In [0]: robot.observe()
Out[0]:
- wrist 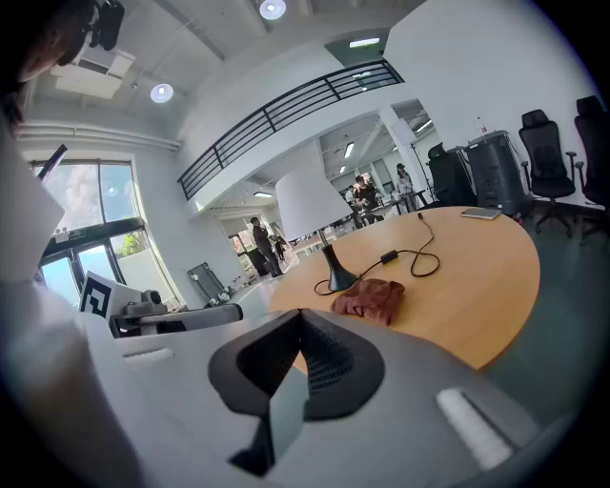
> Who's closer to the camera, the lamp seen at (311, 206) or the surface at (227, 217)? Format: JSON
{"result": "lamp seen at (311, 206)"}
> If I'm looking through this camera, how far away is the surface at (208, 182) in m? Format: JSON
{"result_m": 3.01}
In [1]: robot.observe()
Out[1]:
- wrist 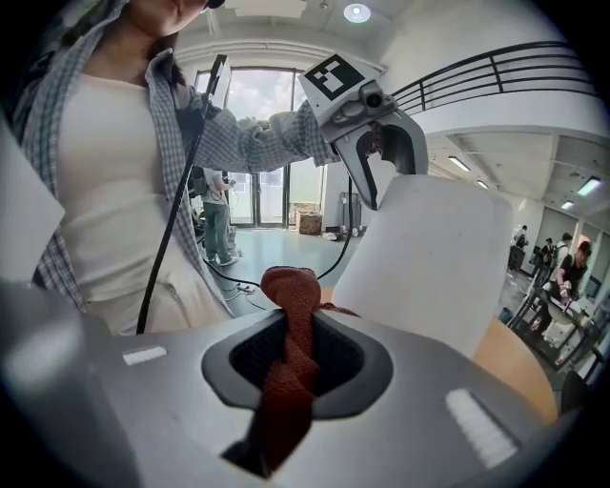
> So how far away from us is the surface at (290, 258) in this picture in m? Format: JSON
{"result_m": 2.38}
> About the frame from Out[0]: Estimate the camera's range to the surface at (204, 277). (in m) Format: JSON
{"result_m": 3.14}
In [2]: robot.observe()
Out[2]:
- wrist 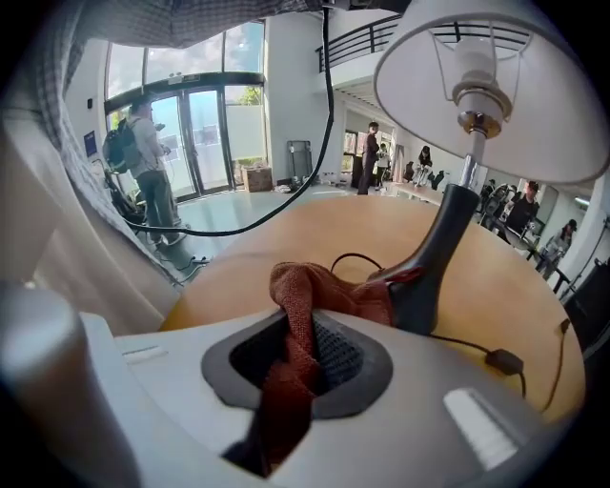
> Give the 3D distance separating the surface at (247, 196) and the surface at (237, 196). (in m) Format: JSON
{"result_m": 0.22}
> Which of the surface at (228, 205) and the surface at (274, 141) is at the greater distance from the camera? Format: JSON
{"result": "surface at (274, 141)"}
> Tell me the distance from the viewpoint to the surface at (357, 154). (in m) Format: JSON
{"result_m": 4.24}
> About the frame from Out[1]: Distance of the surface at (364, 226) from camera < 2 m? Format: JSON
{"result": false}
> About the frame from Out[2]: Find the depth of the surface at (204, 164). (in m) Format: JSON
{"result_m": 2.58}
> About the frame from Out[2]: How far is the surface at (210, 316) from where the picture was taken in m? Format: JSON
{"result_m": 0.13}
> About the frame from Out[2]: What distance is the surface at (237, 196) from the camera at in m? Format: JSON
{"result_m": 2.81}
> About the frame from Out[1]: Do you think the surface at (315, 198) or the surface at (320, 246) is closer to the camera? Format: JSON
{"result": "surface at (320, 246)"}
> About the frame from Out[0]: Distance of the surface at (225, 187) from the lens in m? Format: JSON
{"result_m": 2.95}
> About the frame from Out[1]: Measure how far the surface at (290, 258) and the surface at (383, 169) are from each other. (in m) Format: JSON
{"result_m": 3.59}
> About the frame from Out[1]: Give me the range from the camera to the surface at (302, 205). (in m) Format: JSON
{"result_m": 3.79}
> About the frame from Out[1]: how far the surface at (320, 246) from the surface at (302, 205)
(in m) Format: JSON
{"result_m": 1.43}
